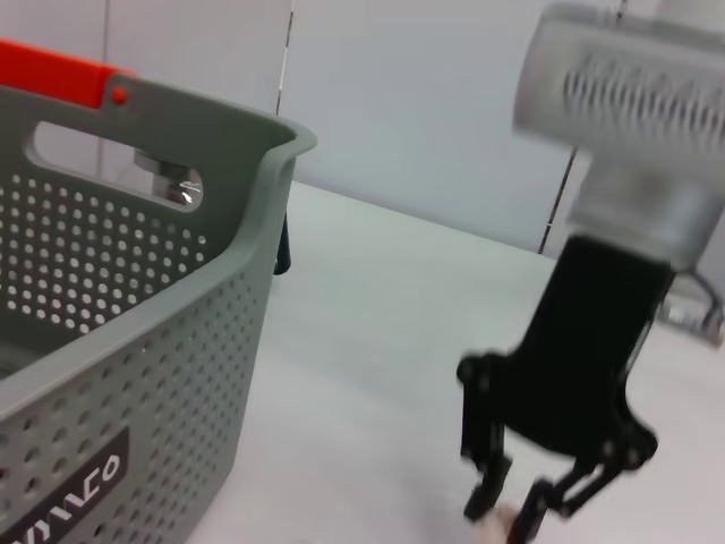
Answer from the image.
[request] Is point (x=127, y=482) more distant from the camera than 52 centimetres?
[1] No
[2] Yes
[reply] [1]
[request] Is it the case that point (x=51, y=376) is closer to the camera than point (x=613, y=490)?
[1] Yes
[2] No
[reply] [1]
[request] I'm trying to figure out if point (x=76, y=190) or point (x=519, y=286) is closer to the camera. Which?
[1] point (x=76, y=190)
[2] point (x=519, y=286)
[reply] [1]
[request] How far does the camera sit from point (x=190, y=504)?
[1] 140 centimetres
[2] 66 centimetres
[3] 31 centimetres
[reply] [3]
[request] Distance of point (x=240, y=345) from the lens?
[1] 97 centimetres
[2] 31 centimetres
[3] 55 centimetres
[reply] [2]
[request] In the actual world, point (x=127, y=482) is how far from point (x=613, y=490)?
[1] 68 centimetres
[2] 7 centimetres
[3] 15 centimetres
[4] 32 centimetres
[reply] [4]
